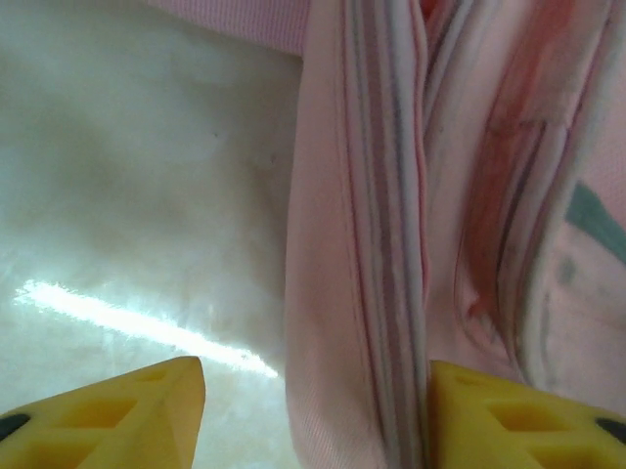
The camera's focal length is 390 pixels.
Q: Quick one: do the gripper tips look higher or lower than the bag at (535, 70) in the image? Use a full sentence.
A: In the image, the gripper tips appear lower than the bag at (535, 70).
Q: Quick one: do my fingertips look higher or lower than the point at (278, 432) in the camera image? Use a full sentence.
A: The fingertips are higher in the camera image.
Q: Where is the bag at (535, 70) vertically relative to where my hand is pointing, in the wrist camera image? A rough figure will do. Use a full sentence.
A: From the hand camera's perspective, the bag at (535, 70) is offset from the gripper centerline by 7 cm up.
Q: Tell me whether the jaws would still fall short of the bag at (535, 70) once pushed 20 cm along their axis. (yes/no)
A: No
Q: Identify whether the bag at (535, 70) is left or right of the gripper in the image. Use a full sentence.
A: To reach the bag at (535, 70), the hand has to go right.
